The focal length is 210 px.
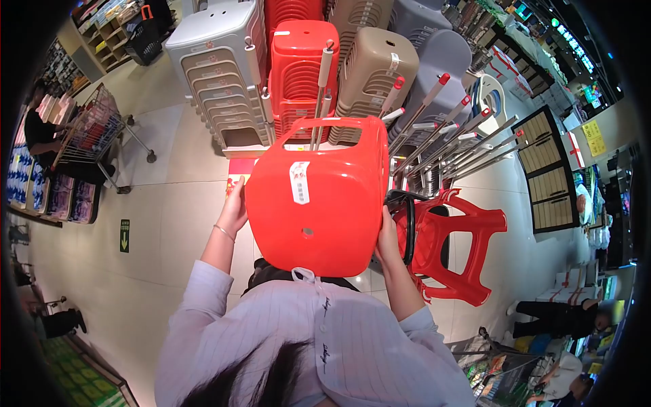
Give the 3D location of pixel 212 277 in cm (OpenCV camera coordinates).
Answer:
(-22.1, 13.7, 34.6)

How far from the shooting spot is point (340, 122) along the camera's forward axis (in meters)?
0.599

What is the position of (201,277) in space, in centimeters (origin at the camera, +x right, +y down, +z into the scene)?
(-23.9, 13.5, 33.3)

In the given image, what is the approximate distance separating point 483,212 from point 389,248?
560 mm

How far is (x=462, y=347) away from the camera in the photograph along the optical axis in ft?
4.663

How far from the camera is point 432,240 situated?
1.002m

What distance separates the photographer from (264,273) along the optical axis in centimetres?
53.8

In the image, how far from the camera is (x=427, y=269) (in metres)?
0.953

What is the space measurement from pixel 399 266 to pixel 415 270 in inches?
27.66

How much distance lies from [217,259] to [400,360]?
36.9cm

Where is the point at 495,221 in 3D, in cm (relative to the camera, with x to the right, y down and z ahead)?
(66.3, 5.7, 62.6)

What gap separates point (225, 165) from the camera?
138.8 cm

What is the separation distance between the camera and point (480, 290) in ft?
2.000

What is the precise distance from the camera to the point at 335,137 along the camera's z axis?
4.243ft

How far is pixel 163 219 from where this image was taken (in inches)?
48.63
